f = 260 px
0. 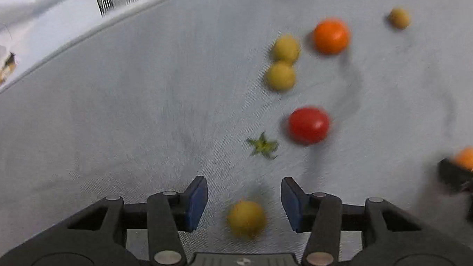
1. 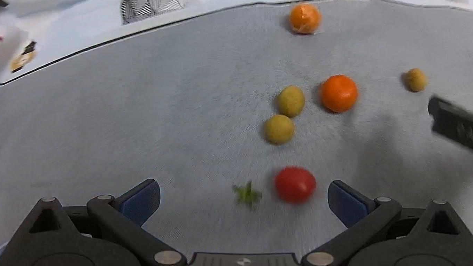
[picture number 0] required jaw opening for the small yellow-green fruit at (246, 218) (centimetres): 3
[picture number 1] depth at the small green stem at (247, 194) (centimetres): 21
